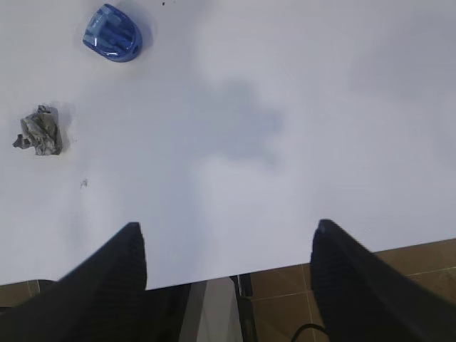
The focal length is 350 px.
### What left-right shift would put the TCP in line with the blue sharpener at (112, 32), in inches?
3.2in left

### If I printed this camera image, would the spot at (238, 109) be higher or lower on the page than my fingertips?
higher

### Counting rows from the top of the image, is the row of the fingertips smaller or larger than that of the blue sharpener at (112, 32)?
larger

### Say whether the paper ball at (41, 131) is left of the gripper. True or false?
true

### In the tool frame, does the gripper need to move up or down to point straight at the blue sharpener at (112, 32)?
up

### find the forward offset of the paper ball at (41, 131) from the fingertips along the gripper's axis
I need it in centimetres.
around 15.7cm

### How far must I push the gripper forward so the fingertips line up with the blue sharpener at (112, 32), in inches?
around 7.3in

